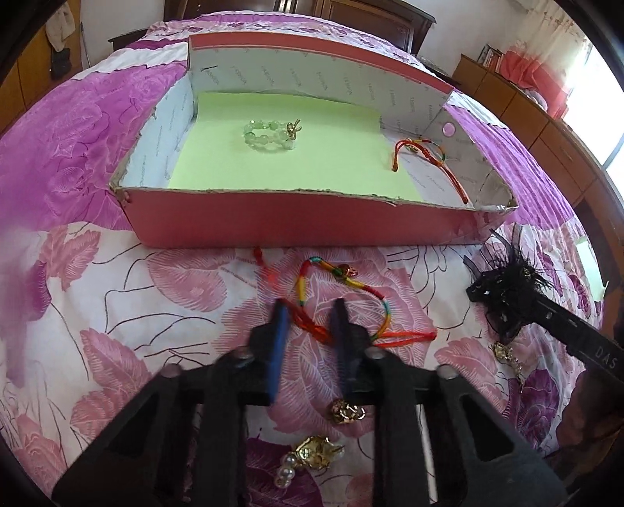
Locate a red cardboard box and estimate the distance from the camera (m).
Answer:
(296, 222), 0.110 m

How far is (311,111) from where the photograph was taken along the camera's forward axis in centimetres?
20.8

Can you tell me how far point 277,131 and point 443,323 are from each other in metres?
0.192

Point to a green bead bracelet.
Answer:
(269, 135)

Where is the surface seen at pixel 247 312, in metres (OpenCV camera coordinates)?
(-0.029, 0.030, 0.108)

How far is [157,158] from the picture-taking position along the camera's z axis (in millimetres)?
122

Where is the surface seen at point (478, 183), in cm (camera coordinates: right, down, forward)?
(17.0, -6.5, 18.9)

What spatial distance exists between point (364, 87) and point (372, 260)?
0.179 metres

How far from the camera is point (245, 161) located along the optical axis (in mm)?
163

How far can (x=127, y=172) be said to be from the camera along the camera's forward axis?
0.086m

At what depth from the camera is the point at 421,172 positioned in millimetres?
206

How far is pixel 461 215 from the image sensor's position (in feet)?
0.400

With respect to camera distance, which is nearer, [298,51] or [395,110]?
[298,51]

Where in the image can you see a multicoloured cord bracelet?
(351, 300)

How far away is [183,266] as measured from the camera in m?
0.112

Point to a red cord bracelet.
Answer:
(429, 156)

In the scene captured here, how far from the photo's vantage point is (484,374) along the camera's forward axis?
0.108m

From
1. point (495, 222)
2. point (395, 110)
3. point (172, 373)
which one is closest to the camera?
point (172, 373)

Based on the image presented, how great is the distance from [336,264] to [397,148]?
0.146 metres

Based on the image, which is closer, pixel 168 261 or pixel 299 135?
pixel 168 261

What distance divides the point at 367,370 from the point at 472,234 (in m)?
0.145
